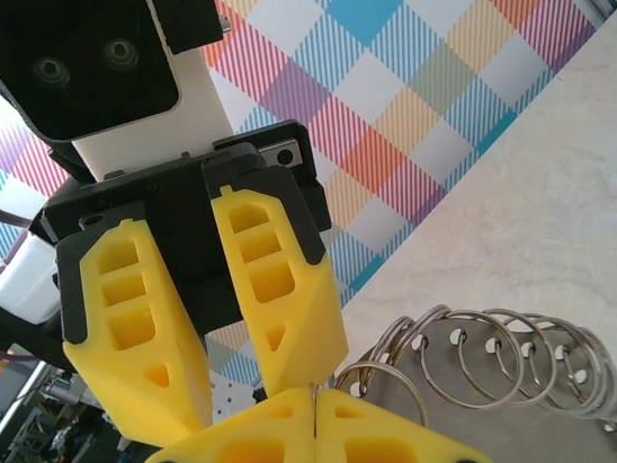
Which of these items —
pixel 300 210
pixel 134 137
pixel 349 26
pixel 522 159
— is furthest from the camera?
pixel 349 26

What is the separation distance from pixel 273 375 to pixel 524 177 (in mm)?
612

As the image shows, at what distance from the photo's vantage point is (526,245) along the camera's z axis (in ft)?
1.76

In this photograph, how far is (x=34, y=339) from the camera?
42.0 cm

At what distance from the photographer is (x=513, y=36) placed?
73.0cm

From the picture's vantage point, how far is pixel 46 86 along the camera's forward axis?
0.391ft

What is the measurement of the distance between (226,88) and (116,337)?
66.4 centimetres

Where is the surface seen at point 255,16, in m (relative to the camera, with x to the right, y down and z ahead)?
(-0.082, -0.327, 0.682)

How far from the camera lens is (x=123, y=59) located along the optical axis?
12.2cm

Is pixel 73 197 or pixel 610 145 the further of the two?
pixel 610 145

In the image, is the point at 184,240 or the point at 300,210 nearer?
the point at 300,210

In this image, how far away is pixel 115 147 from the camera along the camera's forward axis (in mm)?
150

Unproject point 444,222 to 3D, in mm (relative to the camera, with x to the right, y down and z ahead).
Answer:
(218, -14, 712)

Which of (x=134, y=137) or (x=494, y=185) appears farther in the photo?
(x=494, y=185)

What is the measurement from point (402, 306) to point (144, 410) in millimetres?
609

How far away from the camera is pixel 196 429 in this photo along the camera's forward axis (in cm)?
9.2

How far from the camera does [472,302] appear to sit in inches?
21.87

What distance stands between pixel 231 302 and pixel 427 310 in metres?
0.50

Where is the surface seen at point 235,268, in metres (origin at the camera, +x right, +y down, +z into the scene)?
(-0.019, 0.010, 0.113)

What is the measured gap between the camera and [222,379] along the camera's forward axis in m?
0.57

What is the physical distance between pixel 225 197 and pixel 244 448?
7.7 cm

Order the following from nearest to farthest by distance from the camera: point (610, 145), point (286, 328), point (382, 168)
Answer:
point (286, 328) < point (610, 145) < point (382, 168)

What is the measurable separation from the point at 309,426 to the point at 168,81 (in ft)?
0.35
